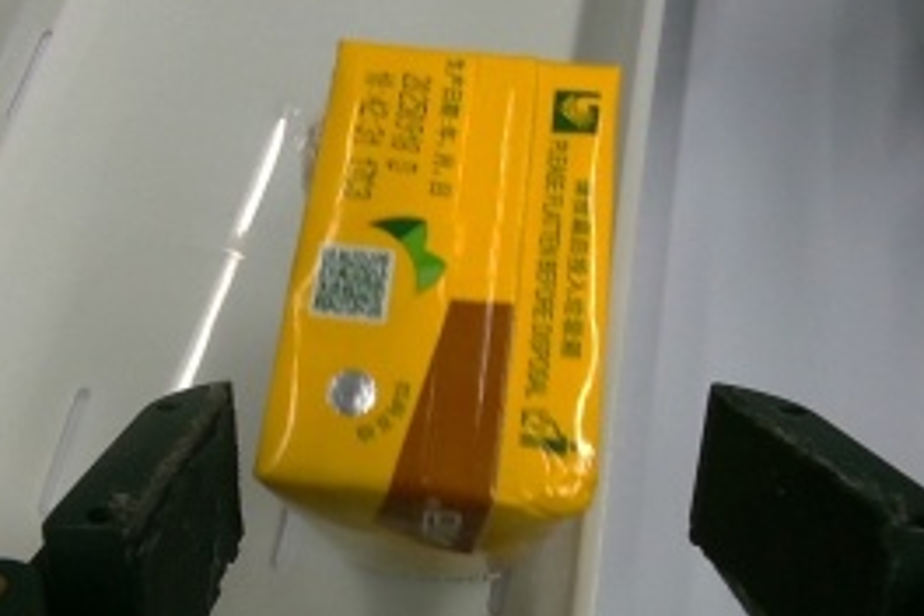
Query: What's the real length of the yellow rectangular cardboard drink carton, longest dimension? Use mm.
Result: 66
Query: the yellow rectangular cardboard drink carton how wide
Use mm.
Result: 39
Query: Estimate how far from the lens the yellow rectangular cardboard drink carton is. Use mm.
Result: 90
